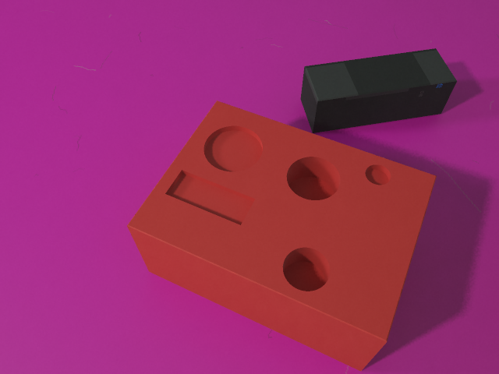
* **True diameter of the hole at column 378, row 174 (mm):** 13 mm
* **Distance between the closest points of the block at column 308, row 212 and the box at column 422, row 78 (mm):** 47 mm
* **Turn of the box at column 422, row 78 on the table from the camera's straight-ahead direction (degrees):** 80°
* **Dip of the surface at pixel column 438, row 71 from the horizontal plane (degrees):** 0°
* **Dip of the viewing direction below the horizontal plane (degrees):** 56°
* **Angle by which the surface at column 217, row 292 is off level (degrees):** 90°
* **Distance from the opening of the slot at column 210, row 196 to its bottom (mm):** 3 mm
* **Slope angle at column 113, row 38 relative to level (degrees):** 0°
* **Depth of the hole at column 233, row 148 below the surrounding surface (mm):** 4 mm
